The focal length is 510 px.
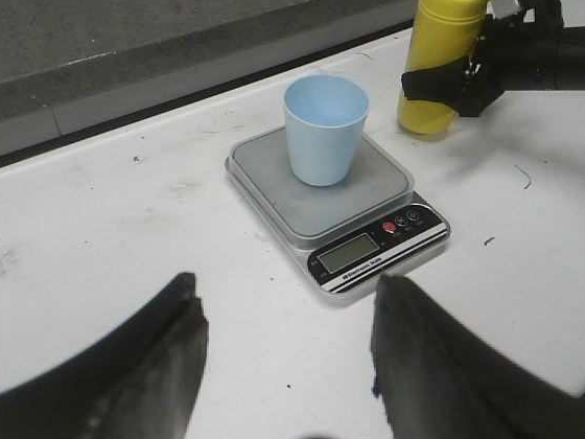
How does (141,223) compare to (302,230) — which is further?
(141,223)

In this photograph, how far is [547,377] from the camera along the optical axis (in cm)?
40.2

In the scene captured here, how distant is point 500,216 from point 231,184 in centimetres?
27.5

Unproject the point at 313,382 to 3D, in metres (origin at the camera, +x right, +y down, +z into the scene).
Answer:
(0.016, 0.123, 0.397)

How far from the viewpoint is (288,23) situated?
2.049 feet

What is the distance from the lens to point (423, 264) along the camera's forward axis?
1.542ft

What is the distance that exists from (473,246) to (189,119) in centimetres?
34.8

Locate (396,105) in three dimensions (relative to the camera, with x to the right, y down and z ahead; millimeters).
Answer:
(130, -143, 635)

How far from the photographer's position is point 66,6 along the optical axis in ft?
1.67

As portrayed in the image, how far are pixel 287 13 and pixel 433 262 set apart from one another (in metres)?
0.35

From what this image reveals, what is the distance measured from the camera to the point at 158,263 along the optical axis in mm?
466

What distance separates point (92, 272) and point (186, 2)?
31.8 cm

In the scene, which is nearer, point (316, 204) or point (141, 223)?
point (316, 204)

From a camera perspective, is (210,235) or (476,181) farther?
(476,181)

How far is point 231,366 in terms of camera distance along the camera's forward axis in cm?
40.3

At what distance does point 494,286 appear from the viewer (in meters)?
0.46

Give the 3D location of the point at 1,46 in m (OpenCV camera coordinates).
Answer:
(-0.289, -0.172, 0.506)

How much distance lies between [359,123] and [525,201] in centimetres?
22.2

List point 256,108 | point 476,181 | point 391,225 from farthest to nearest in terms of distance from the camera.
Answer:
point 256,108 → point 476,181 → point 391,225

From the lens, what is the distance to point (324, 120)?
18.73 inches

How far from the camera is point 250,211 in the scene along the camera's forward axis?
0.51 m

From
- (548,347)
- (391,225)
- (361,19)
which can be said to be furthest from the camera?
(361,19)

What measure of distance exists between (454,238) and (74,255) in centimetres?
35.4
